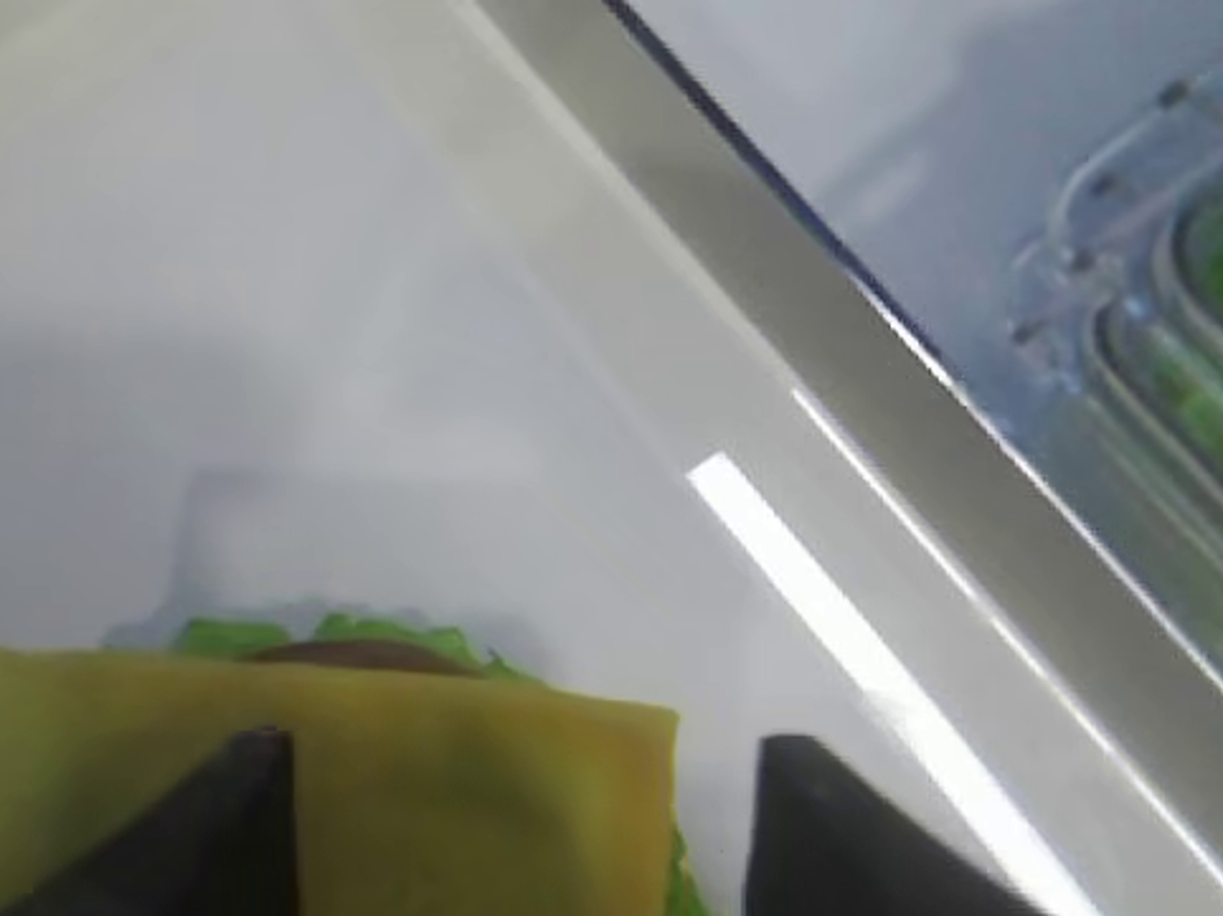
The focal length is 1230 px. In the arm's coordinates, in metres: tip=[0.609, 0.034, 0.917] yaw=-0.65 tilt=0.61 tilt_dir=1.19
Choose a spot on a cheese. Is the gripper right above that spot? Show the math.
Cheese: at (397, 914)
Spot straight below the gripper: (552, 825)
Offset right in the image: about -0.018 m
Offset up in the image: about -0.010 m
Image right, in the arm's axes = (cos(yaw), sin(yaw)) = (cos(-0.65), sin(-0.65)) = (0.796, -0.605)
Image up, in the arm's axes = (-sin(yaw), cos(yaw)) = (0.605, 0.796)
Move = offset right * image right + offset up * image up = -0.018 * (0.796, -0.605) + (-0.010) * (0.605, 0.796) = (-0.020, 0.003) m
Target = tip + move = (0.609, 0.034) + (-0.020, 0.003) = (0.589, 0.037) m
Distance to move = sqrt((-0.020)^2 + 0.003^2) = 0.02022 m
Lined up (within 0.02 m)? 0.02022 >= 0.02, so no
